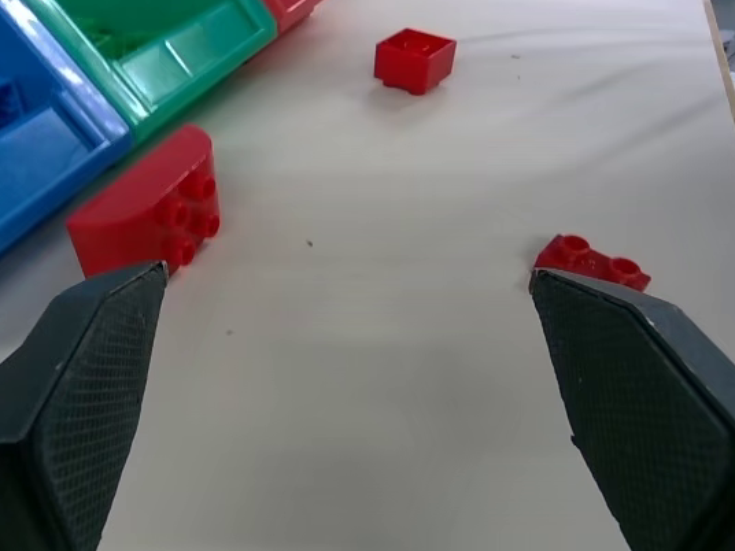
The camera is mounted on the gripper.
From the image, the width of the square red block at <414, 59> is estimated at 4.0 cm.
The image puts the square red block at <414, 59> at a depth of 27.2 cm.
